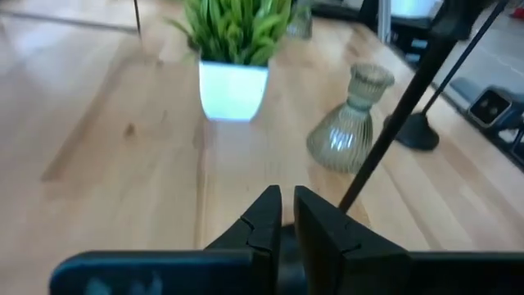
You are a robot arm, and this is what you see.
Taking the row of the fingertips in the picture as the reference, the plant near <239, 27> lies above it.
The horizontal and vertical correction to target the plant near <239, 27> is 3.1 cm to the left and 7.5 cm up.
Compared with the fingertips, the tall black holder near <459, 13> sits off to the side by 4.3 cm to the right.
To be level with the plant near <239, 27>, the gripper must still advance 13.7 cm.
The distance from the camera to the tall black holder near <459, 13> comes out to 7.1 cm.
